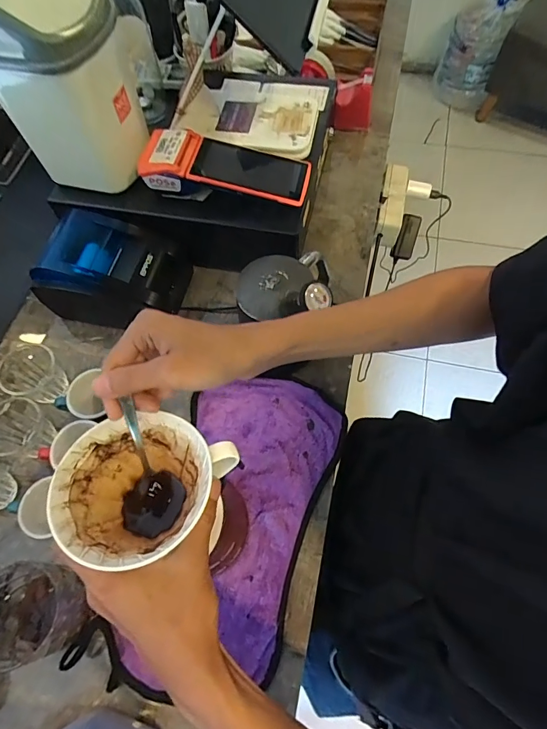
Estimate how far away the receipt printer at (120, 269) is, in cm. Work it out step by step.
Endpoints: (42, 254), (181, 306)
True size ≈ 20.5 cm
Size in the image = sqrt((181 - 42)^2 + (306 - 254)^2) = 148 px
Focal length ≈ 410 px
Depth = focal length * true size / size in the image = 410 * 20.5 / 148 = 56.8 cm
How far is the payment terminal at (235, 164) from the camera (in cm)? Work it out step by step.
Endpoints: (139, 157), (310, 176)
True size ≈ 23.0 cm
Size in the image = sqrt((310 - 139)^2 + (176 - 157)^2) = 172 px
Depth = focal length * true size / size in the image = 410 * 23.0 / 172 = 54.8 cm
